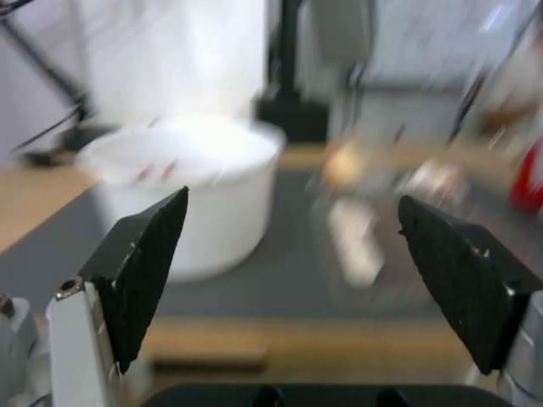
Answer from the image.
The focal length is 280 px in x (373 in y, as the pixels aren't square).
From where this photo was taken, how far away is the surface at x=437, y=70, in centimeters? Number only. 305.9
I'd like to know which is nearer the camera: the surface at x=324, y=220 or the surface at x=231, y=324. surface at x=231, y=324
Could you estimate how far the surface at x=408, y=282 is from the camera, in centimeters? Number only. 30.2
which is deeper the surface at x=366, y=267 or the surface at x=162, y=243 surface at x=366, y=267
Quick one: depth of the surface at x=60, y=171, in centimeters? Number only. 54.1
